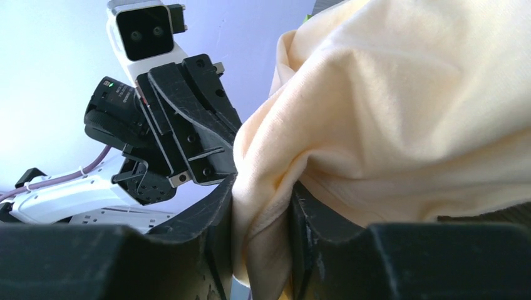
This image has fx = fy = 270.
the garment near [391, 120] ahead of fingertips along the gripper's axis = 1.4cm
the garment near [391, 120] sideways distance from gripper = right: 6.4cm
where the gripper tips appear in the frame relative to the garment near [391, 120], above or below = below
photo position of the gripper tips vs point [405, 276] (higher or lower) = higher
